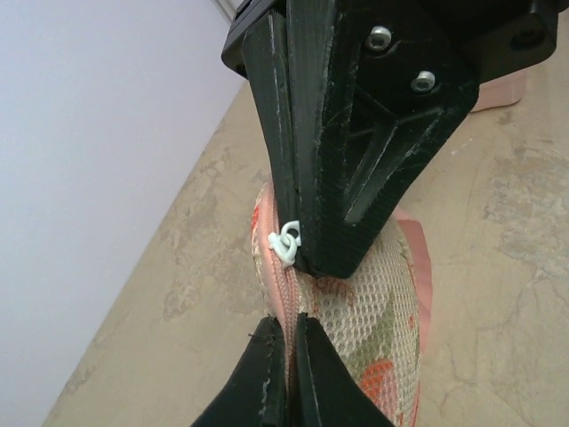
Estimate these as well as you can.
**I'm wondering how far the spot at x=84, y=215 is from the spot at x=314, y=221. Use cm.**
That's roughly 63.8 cm.

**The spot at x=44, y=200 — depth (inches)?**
It's 22.2 in away.

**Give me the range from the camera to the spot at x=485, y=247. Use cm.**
It's about 34.1 cm away.

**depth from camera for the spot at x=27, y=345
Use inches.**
Roughly 21.5 in from the viewpoint.

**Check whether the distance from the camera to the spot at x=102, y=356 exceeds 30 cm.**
Yes

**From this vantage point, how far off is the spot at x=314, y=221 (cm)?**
Roughly 9.0 cm from the viewpoint.

